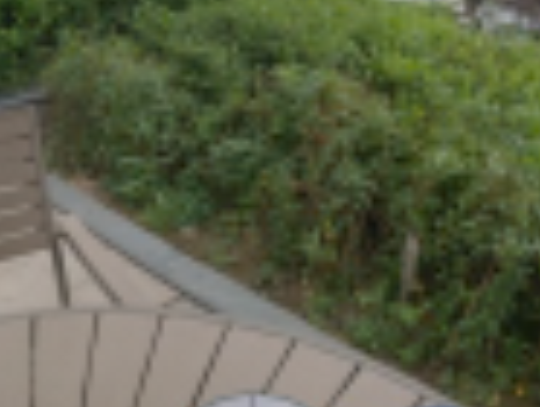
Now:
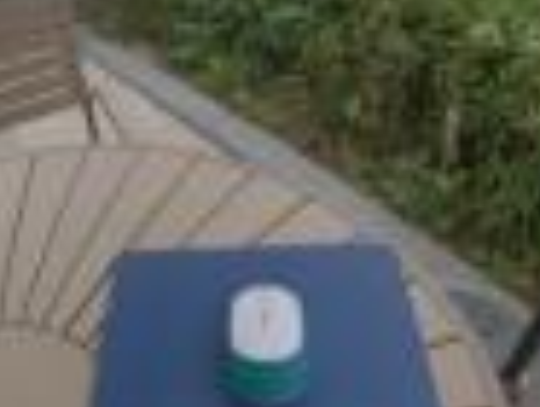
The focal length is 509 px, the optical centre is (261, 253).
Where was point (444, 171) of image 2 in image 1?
[405, 301]
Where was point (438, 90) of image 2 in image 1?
[394, 219]
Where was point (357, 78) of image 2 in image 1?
[311, 212]
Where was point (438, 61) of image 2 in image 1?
[391, 189]
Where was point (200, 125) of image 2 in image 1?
[149, 263]
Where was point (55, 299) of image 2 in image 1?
out of view
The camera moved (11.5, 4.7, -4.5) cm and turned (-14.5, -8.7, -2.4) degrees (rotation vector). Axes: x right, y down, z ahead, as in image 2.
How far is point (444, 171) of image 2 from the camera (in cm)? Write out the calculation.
Match in image 1: (405, 301)
Lens distortion: too large to triangulate
Estimated depth ≈ 151.0 cm
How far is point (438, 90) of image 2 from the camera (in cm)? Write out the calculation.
Match in image 1: (394, 219)
Lens distortion: too large to triangulate
Estimated depth ≈ 151.2 cm
